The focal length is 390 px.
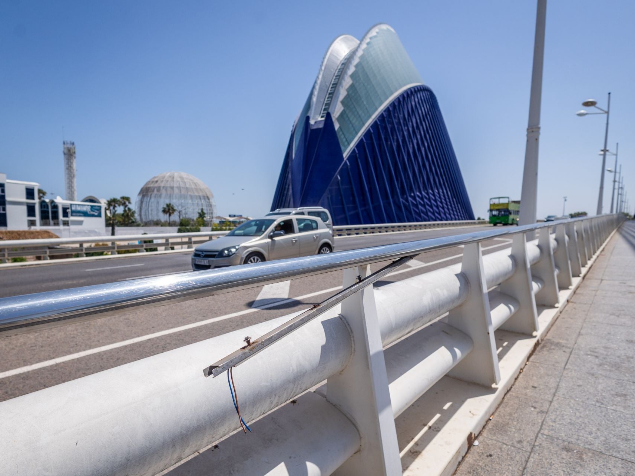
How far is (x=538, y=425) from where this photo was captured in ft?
8.47

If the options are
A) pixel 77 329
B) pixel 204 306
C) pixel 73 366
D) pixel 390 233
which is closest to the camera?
pixel 73 366

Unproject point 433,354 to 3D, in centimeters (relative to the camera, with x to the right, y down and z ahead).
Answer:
(69, 70, 237)

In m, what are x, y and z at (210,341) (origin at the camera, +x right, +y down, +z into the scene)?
(-0.34, 0.33, 1.23)

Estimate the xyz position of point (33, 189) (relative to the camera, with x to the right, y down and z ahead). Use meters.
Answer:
(-53.41, -9.06, 71.72)

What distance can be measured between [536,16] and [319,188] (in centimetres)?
3197

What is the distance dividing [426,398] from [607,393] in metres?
1.48

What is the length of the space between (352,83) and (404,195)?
46.7 ft

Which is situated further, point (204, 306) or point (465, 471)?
point (204, 306)

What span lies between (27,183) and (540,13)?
278 ft

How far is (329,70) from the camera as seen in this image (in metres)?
49.7

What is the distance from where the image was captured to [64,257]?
20639mm

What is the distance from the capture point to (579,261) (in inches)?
309

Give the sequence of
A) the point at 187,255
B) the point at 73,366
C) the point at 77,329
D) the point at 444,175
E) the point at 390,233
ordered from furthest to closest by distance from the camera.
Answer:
the point at 444,175, the point at 390,233, the point at 187,255, the point at 77,329, the point at 73,366

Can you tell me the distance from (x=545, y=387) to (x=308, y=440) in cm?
252

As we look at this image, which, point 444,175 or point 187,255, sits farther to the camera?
point 444,175

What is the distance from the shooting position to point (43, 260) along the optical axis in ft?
49.6

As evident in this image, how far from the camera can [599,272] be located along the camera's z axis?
29.7 feet

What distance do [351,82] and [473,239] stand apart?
154 feet

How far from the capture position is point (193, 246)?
21412 millimetres

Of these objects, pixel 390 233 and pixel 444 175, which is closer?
pixel 390 233

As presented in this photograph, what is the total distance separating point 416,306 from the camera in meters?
2.05

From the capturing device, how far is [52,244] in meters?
13.4
